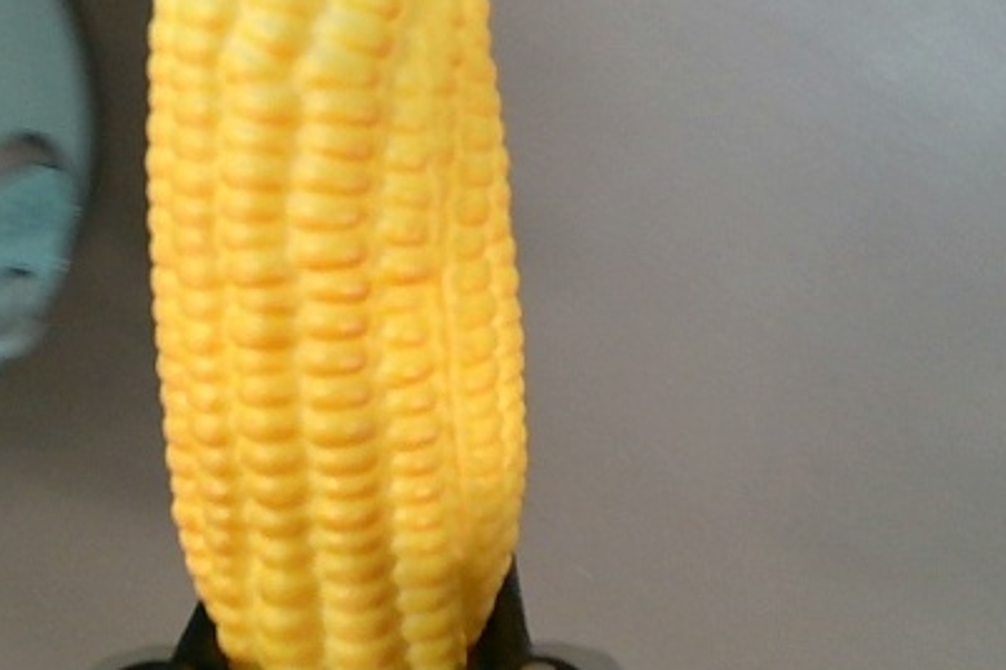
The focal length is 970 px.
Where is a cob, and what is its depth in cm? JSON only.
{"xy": [329, 184], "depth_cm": 10.8}
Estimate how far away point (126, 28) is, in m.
0.389
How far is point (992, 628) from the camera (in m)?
0.398
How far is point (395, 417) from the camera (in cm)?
11.5
